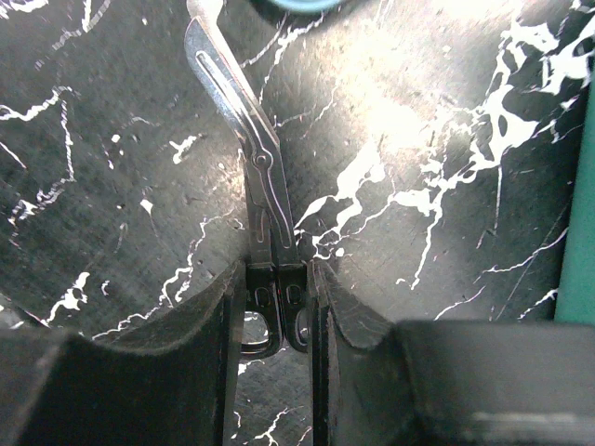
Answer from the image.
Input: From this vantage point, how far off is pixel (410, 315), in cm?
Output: 19.5 cm
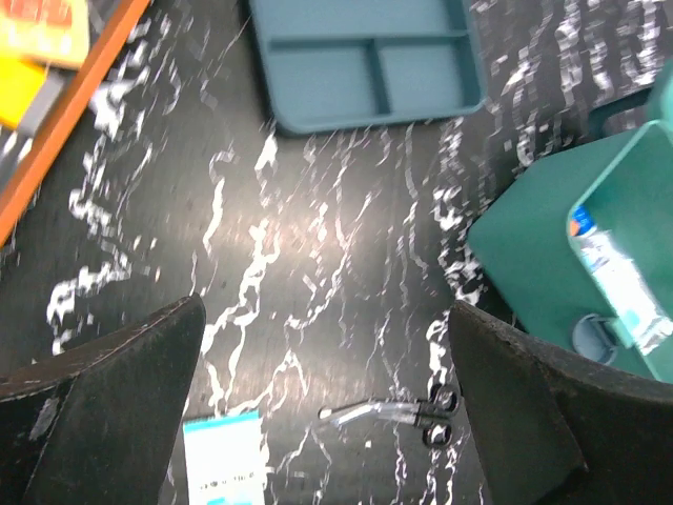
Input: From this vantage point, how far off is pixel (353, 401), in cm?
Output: 37.3 cm
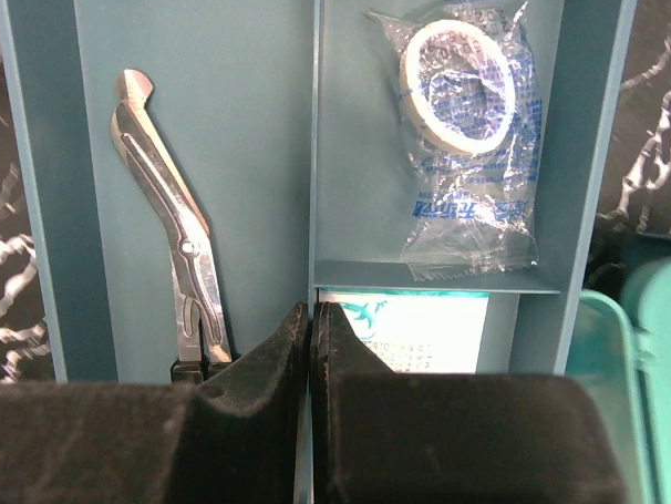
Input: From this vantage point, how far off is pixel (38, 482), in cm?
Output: 2.8 cm
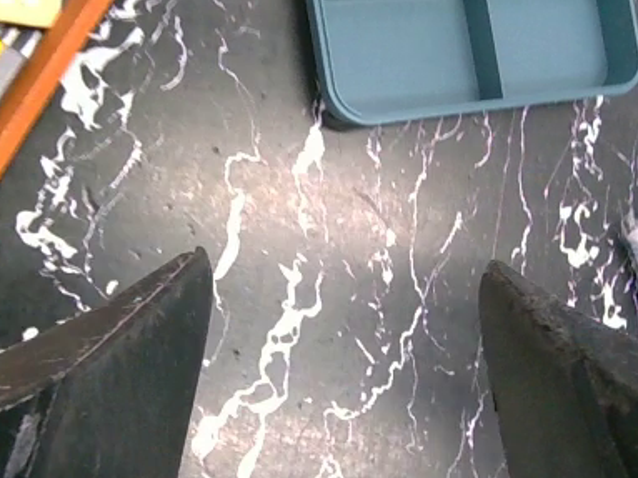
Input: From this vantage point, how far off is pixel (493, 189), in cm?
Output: 40.0 cm
